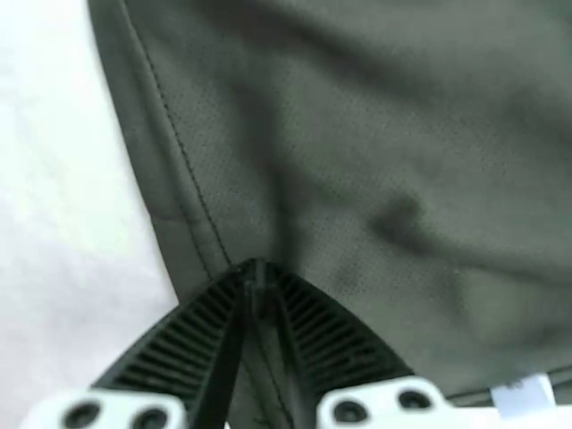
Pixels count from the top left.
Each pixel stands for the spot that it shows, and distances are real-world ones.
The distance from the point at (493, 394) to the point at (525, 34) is 11.2 cm.
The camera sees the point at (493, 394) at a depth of 13.3 cm.
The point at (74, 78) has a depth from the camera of 12.3 cm.
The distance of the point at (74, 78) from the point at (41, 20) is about 1.9 cm.
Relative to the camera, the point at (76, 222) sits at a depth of 13.3 cm.
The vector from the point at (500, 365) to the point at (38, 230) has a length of 15.8 cm.
